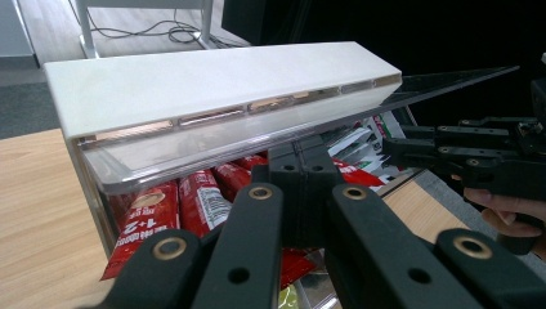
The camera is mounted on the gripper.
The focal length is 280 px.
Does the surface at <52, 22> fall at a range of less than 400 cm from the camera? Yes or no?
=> yes
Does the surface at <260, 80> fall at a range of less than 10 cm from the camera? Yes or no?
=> no
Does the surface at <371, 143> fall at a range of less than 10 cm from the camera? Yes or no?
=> no
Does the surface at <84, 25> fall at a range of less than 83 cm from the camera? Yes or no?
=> no
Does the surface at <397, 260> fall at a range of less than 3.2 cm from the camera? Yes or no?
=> no
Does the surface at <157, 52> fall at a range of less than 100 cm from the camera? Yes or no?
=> no
